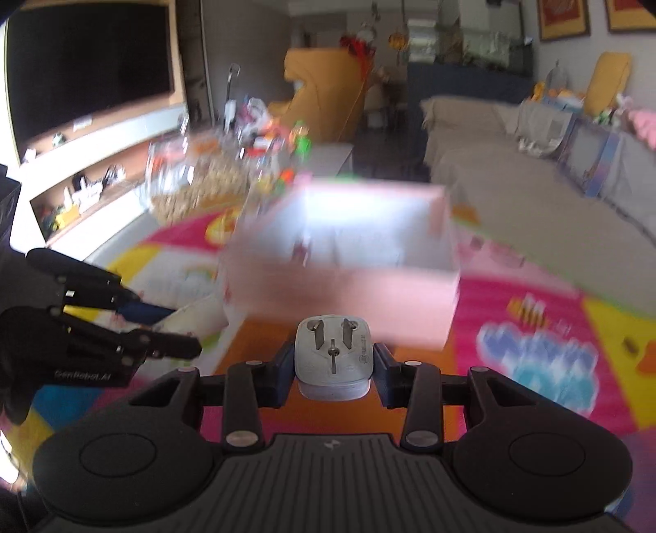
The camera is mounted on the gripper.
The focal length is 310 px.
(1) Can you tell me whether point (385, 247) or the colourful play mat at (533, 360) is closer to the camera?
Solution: colourful play mat at (533, 360)
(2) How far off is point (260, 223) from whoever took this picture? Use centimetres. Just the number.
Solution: 31.4
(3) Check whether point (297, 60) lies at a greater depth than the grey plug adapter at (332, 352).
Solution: yes
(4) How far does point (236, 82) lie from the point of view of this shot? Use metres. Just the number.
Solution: 3.036
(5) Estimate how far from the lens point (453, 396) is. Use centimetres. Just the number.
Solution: 8.6
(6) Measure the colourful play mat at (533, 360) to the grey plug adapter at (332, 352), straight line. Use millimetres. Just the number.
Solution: 207
